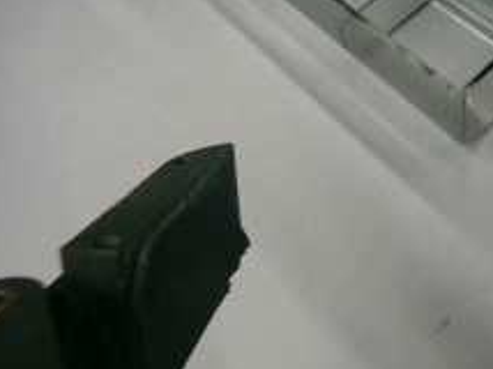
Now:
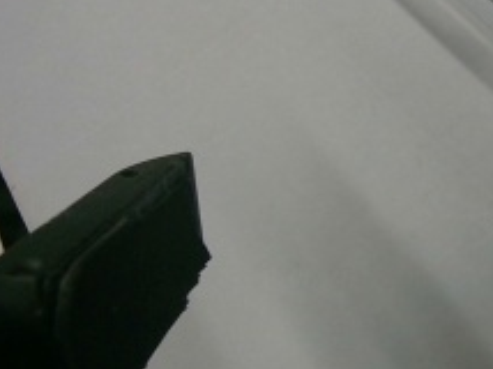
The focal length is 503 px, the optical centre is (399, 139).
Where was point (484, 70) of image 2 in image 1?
[415, 177]
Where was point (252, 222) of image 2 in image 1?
[203, 349]
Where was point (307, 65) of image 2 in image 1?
[249, 184]
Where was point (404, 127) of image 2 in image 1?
[344, 240]
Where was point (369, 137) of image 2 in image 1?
[312, 252]
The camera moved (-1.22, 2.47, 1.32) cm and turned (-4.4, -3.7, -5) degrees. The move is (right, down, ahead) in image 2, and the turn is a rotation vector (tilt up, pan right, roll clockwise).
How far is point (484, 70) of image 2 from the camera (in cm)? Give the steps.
Same point in image 1: (415, 177)
Lens distortion: small
Without the rotation = (415, 177) rotated by (4.4, 3.7, 5) degrees = (446, 141)
Shift in y = 141 - 70 = 71 px
Pixels from centre = 141 - 139 = 2 px
Depth = (focal length * move down - pixels from centre * move ahead) / shift = (503 * 2.47 - 2 * 1.32) / 71 = (1242.41 - 2.64) / 71 = 1239.77 / 71 = 17.5 cm
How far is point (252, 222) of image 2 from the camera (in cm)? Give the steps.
Same point in image 1: (203, 349)
Lens distortion: small
Without the rotation = (203, 349) rotated by (4.4, 3.7, 5) degrees = (229, 285)
Shift in y = 285 - 222 = 63 px
Pixels from centre = 285 - 139 = 146 px
Depth = (focal length * move down - pixels from centre * move ahead) / shift = (503 * 2.47 - 146 * 1.32) / 63 = (1242.41 - 192.72) / 63 = 1049.69 / 63 = 16.7 cm
